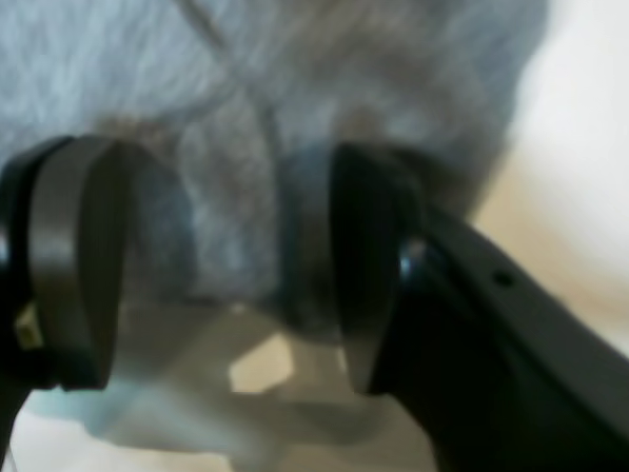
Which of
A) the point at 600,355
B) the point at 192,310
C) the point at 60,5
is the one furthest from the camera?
the point at 192,310

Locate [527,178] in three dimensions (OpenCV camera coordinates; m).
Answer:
(0.048, -0.013, 0.145)

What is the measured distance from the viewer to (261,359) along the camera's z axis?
0.158m

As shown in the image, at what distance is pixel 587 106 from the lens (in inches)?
5.51

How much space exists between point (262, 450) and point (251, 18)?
0.394ft

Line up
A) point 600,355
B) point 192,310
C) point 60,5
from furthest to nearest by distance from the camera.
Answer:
point 192,310 → point 60,5 → point 600,355

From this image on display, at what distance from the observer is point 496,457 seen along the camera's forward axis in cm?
7.6

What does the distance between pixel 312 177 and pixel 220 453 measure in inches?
3.76

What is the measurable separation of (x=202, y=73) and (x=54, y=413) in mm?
117

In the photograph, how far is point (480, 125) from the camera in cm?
13.0

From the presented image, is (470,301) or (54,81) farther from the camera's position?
(54,81)

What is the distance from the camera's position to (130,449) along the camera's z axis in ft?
0.558

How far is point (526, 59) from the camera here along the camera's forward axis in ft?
0.435

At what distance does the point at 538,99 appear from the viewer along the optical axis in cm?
13.9

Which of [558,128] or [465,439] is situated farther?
[558,128]

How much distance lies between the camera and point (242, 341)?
6.16 inches

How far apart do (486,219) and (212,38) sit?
0.079 meters

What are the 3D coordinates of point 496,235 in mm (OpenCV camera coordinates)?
(43, 0, 150)

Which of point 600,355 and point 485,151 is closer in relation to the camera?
point 600,355

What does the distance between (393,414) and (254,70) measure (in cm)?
10.2

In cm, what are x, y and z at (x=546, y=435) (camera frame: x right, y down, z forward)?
(2.4, 2.1, 6.6)

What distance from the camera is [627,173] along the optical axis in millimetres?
145

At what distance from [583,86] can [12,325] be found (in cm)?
12.7
